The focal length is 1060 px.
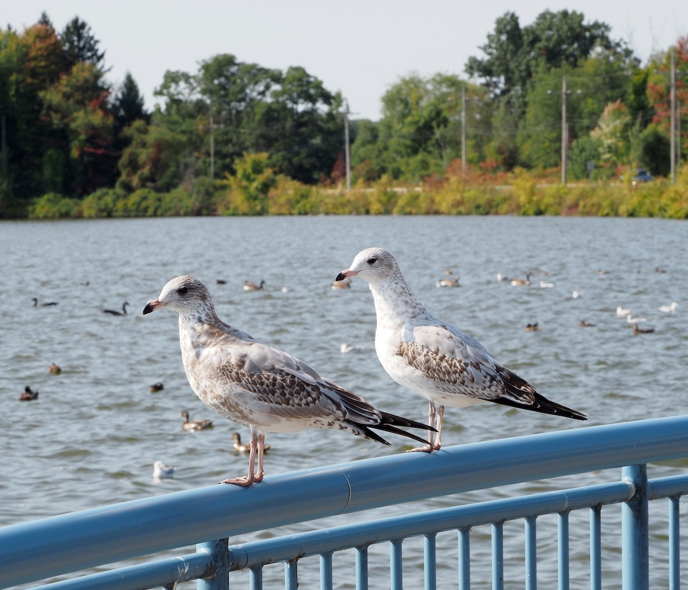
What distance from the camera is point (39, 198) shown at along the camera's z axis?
73.9 m

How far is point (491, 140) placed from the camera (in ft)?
262

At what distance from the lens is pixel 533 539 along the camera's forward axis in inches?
89.0

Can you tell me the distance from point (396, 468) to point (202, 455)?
345 inches

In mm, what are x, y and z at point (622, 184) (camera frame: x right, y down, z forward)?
(13550, -5376, 51500)

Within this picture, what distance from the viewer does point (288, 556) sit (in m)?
1.99

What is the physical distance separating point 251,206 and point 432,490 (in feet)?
234

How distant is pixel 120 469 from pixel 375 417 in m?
8.10

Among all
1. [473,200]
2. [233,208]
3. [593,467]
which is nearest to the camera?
[593,467]

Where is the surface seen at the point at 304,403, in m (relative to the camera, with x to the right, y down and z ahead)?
(-0.10, 0.27, 2.65)

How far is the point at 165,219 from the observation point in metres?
68.6

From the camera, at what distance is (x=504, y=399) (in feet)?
10.6

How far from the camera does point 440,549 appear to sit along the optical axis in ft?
26.2

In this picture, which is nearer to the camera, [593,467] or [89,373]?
[593,467]

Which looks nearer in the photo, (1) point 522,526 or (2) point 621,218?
(1) point 522,526

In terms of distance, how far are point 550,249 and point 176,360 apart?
21597mm

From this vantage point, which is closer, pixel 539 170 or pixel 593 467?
pixel 593 467

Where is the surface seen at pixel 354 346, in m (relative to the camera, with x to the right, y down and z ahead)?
(0.17, 0.80, 16.50)

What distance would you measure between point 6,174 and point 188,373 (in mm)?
73910

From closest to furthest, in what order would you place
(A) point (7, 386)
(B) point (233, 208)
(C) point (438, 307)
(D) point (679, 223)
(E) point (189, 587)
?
(E) point (189, 587) < (A) point (7, 386) < (C) point (438, 307) < (D) point (679, 223) < (B) point (233, 208)

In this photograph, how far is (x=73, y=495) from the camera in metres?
9.34

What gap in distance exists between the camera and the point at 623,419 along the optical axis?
11602 mm

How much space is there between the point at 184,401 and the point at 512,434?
4357 mm
